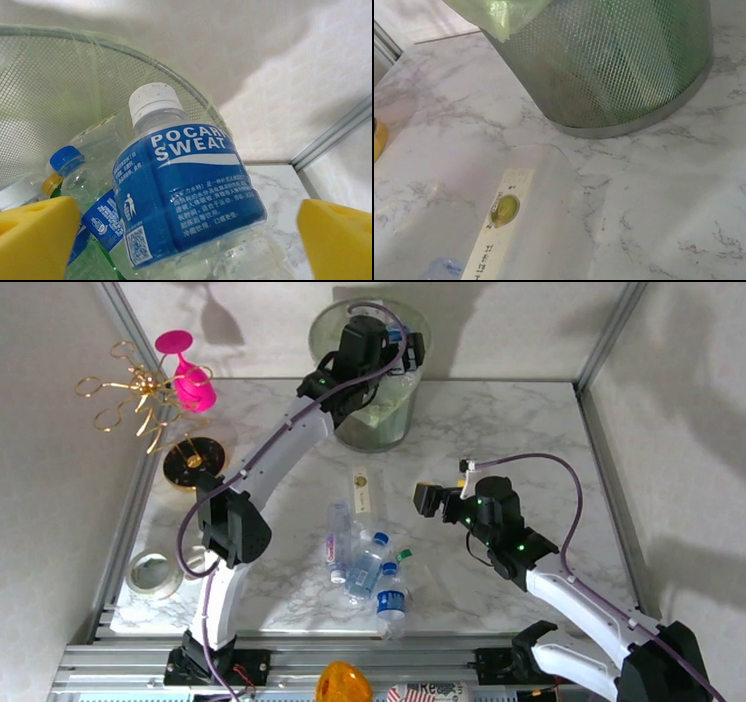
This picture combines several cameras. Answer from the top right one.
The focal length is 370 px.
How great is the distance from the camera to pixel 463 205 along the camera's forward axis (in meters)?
0.41

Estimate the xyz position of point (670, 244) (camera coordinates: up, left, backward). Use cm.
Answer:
(-8.2, -8.7, -27.4)

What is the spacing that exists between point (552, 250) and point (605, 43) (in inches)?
6.93

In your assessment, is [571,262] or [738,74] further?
[738,74]

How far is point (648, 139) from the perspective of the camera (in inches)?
13.96

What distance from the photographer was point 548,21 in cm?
27.6

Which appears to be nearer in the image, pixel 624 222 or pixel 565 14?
pixel 565 14

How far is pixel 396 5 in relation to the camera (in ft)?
2.44

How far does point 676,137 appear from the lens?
1.117ft

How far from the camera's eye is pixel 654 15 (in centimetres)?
28.8

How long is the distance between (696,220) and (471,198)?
0.812ft

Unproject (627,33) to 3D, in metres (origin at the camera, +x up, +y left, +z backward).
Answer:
(0.083, -0.054, -0.290)

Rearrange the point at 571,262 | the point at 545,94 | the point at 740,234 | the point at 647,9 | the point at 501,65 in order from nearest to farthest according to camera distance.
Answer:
the point at 740,234, the point at 647,9, the point at 571,262, the point at 545,94, the point at 501,65

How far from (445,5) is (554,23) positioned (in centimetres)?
48.9

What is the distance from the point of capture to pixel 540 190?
0.30 metres

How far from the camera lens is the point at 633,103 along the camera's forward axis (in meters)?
0.34

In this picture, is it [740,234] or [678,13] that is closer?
[740,234]

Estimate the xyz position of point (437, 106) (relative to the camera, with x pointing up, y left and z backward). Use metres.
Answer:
(0.050, 0.189, -0.587)

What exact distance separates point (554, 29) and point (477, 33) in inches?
18.23

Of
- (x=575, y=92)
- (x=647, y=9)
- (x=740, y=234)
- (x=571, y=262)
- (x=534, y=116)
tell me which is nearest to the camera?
(x=740, y=234)

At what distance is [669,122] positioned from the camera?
1.173 feet

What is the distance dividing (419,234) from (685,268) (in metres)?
0.29

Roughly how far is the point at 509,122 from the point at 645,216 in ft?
0.79
